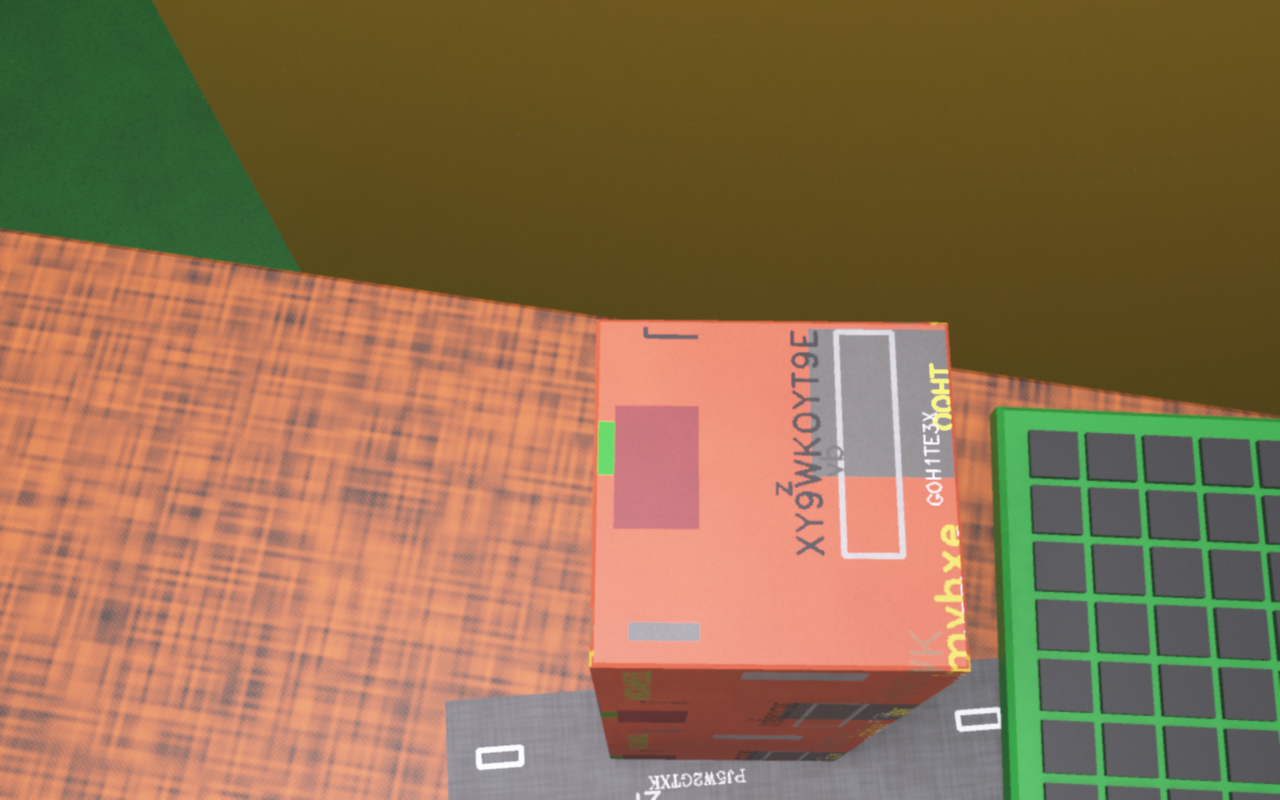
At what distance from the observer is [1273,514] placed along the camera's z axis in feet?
1.514

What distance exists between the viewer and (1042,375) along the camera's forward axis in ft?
3.333

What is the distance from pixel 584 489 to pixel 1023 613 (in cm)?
15.0

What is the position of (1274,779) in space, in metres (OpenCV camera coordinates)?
(0.195, 0.117, 0.434)

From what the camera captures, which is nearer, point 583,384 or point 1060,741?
point 1060,741

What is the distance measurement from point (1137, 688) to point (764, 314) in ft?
1.879

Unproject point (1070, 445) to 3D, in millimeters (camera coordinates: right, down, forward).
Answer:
(143, 15, 469)

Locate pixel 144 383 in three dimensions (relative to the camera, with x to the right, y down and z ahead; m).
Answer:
(-0.174, -0.006, 0.495)

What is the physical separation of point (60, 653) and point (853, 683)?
0.976ft

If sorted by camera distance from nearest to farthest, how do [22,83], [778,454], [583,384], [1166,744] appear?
[778,454], [1166,744], [583,384], [22,83]

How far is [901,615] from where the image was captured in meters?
0.267

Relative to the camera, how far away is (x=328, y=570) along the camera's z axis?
0.474 metres

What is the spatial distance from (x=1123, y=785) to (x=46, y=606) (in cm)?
35.2

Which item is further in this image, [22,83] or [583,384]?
[22,83]

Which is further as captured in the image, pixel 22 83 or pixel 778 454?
pixel 22 83

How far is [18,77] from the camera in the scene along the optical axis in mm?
1251

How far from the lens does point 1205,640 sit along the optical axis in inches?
17.64

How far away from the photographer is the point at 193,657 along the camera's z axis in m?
0.464

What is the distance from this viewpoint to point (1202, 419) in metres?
0.475

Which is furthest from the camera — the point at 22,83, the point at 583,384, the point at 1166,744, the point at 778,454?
the point at 22,83

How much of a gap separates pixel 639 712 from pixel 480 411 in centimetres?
18.3

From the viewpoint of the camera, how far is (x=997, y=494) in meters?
0.472
